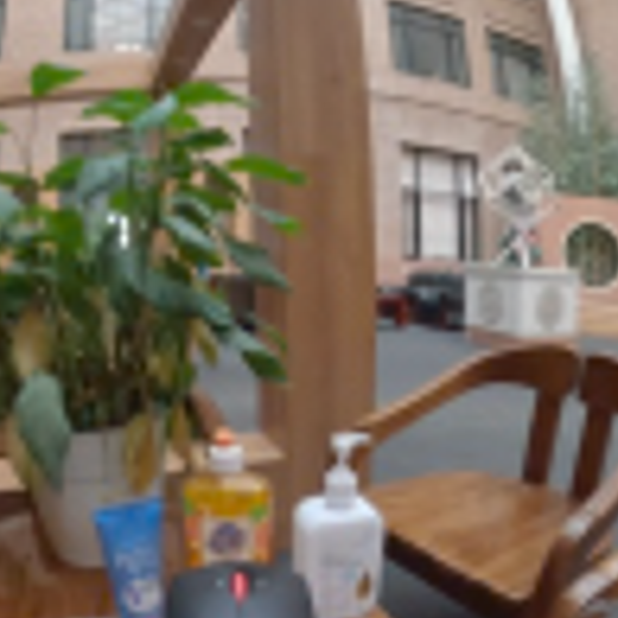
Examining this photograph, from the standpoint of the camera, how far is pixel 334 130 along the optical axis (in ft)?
5.396

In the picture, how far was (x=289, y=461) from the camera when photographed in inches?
64.66

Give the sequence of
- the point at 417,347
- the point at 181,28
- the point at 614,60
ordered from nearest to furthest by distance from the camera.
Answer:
the point at 181,28
the point at 417,347
the point at 614,60

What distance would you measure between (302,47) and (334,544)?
4.992 ft

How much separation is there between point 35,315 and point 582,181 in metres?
8.065

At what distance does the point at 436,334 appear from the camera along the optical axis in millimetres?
6749

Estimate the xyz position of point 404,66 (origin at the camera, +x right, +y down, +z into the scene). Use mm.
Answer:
(1497, -3683, 7720)

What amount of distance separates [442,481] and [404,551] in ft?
1.160

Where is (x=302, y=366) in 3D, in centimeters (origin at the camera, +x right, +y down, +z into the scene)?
(-1.7, 16.6, 164.7)

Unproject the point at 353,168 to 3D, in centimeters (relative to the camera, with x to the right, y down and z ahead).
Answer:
(14.2, -43.3, 166.8)

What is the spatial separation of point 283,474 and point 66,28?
23.472ft

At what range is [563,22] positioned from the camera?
7.439m

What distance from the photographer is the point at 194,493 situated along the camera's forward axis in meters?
0.465

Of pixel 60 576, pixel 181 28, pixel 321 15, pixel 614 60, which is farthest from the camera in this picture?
pixel 614 60

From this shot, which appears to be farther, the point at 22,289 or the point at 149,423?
the point at 149,423

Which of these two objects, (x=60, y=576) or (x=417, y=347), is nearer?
(x=60, y=576)

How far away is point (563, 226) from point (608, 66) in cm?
341.8

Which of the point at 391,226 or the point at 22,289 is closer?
the point at 22,289

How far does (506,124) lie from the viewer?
836.2 cm

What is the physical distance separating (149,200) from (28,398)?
40.0 cm

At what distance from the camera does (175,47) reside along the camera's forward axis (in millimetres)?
3559

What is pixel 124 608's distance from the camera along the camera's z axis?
0.452 metres

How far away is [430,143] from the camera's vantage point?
7977 mm
